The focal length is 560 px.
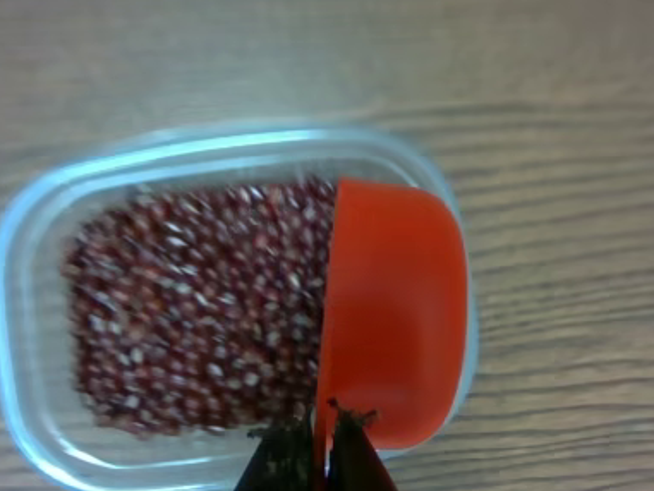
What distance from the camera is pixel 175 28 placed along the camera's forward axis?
25.7cm

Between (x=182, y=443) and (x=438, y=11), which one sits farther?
(x=438, y=11)

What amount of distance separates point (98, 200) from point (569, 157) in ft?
0.706

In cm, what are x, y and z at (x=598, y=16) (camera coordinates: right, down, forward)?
(13.6, -11.5, 27.6)

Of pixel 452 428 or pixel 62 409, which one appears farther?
pixel 452 428

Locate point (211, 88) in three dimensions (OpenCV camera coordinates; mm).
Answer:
(-53, -73, 258)

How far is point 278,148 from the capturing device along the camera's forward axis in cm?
18.9

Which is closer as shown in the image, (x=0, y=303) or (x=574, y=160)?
(x=0, y=303)

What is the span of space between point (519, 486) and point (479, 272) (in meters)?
0.104

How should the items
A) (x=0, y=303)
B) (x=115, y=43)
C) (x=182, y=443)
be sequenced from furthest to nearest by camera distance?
1. (x=115, y=43)
2. (x=182, y=443)
3. (x=0, y=303)

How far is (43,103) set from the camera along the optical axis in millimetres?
251

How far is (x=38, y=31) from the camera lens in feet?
0.826

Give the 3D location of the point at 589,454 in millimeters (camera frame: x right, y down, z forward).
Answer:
(128, 101, 268)

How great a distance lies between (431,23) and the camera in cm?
26.8

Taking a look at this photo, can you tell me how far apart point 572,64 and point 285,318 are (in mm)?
191

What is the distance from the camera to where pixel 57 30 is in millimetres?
253

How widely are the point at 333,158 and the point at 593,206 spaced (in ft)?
0.491

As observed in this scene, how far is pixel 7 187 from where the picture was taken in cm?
24.8

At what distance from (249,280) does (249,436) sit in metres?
0.058

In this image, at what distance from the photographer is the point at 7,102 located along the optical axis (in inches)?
9.82

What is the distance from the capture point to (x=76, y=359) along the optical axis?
206 mm

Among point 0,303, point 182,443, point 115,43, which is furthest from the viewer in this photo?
point 115,43

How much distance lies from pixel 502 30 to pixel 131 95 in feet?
0.591
